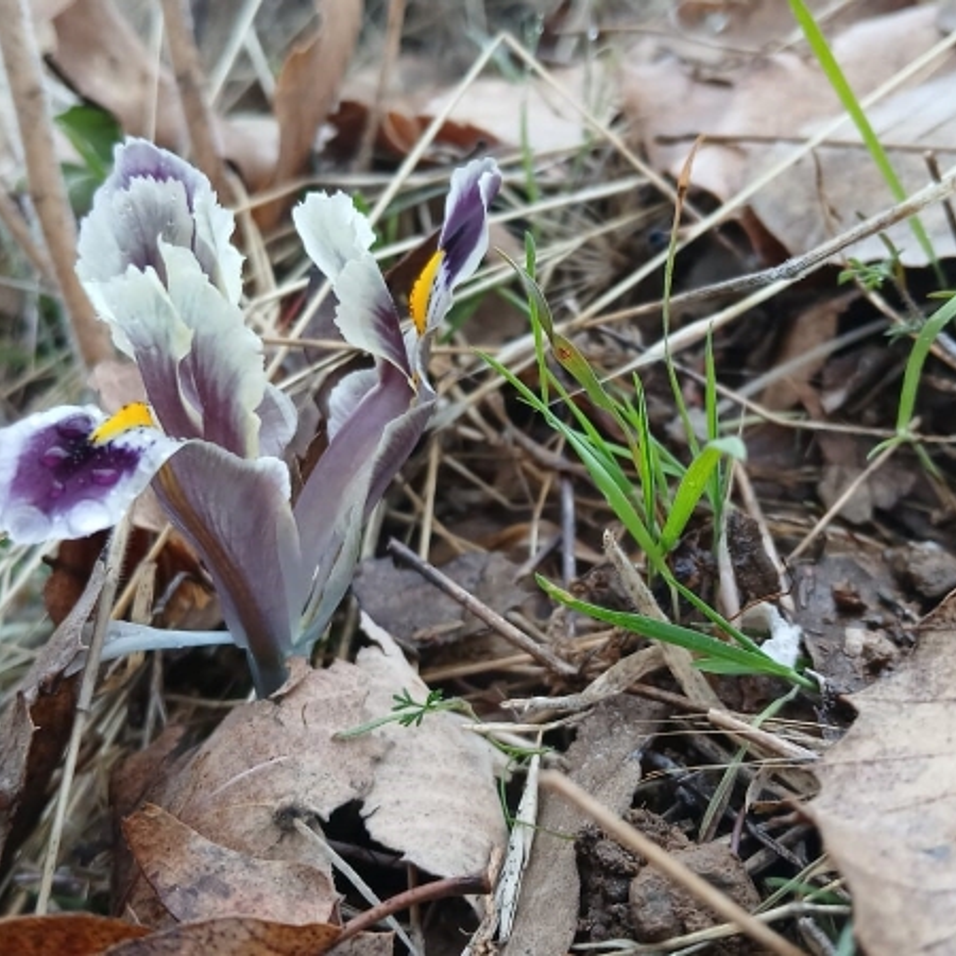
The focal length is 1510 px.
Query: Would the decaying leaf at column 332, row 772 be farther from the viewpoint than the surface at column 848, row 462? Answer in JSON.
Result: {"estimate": false}
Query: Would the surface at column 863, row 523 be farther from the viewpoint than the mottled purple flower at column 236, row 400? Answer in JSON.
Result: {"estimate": true}
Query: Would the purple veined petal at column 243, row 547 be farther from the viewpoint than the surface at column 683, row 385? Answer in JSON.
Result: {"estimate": false}
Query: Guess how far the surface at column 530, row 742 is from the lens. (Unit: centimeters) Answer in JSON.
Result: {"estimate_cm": 20.1}
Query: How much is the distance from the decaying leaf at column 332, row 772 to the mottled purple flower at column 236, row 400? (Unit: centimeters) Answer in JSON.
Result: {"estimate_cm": 4.9}
